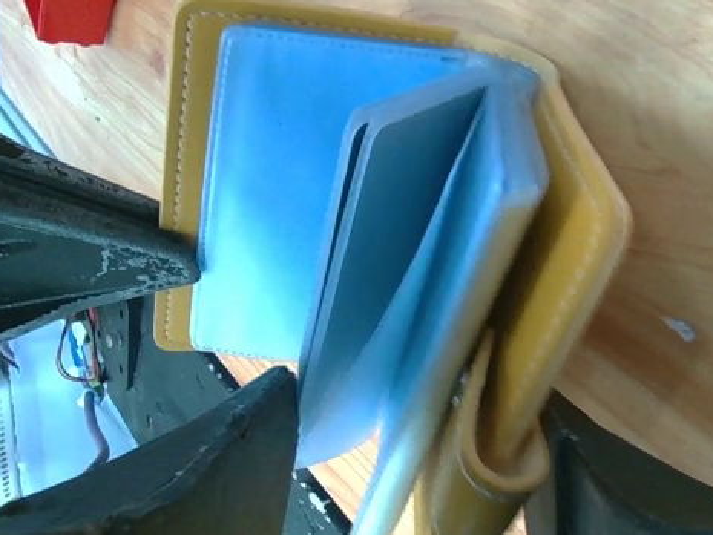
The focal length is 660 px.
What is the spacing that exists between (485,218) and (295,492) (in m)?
0.212

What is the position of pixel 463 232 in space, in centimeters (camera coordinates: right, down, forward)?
(1.7, -0.6, 10.4)

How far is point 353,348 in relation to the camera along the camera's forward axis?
0.436 ft

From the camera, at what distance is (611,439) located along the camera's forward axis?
94mm

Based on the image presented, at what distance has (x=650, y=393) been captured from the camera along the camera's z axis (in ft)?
0.442

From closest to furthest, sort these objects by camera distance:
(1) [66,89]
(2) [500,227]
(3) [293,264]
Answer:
(2) [500,227]
(3) [293,264]
(1) [66,89]

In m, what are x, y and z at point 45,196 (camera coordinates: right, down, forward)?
(-0.065, -0.015, 0.148)

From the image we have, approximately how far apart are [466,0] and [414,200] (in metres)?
0.073

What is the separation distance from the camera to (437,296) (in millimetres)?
113

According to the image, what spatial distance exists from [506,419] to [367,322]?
1.53 inches

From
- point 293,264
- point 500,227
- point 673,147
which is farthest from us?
point 293,264

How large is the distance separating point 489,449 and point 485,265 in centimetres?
2.9

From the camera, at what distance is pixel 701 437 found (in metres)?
0.126

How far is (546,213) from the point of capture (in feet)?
0.327

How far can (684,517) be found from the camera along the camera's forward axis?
0.203ft

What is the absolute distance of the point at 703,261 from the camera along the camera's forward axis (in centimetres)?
12.2

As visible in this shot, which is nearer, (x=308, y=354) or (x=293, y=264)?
(x=308, y=354)

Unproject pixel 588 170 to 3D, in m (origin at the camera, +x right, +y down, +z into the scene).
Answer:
(0.034, -0.014, 0.094)

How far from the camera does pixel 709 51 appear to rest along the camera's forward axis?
0.382ft

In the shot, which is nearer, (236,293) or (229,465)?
(229,465)

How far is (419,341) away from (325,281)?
0.020 meters
